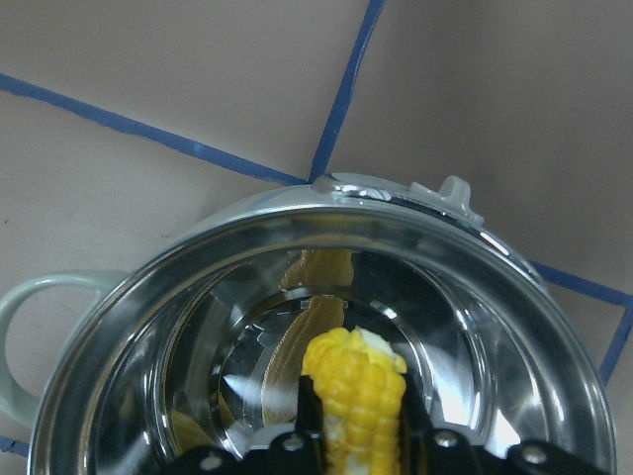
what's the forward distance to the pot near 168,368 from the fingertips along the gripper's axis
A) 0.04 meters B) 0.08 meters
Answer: B
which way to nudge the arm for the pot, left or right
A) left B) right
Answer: A
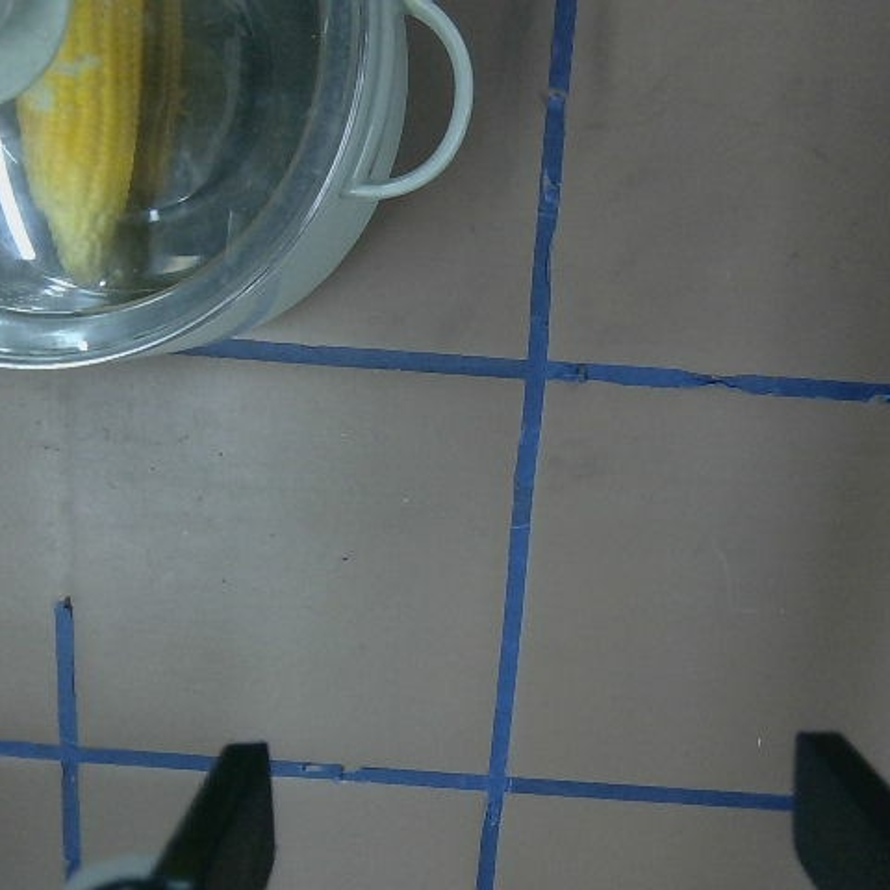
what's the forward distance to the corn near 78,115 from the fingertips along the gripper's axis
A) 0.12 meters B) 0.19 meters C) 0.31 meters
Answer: B
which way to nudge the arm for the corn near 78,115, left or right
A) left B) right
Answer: A
